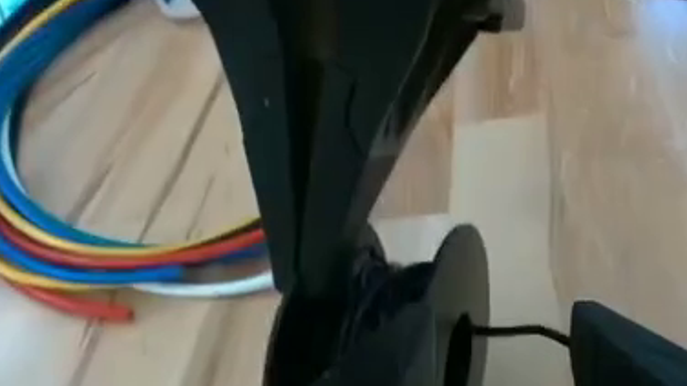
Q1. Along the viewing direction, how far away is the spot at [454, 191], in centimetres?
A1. 22.8cm

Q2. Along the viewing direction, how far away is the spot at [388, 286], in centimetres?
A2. 13.4cm

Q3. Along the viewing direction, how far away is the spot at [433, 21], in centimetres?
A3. 10.8cm

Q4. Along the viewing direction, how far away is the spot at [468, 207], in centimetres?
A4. 21.9cm

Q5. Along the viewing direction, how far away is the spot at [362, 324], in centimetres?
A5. 12.9cm

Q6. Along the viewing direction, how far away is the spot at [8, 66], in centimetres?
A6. 37.8cm

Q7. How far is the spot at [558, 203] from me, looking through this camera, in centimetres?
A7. 20.8cm

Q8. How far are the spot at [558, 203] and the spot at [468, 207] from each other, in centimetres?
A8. 3.3cm

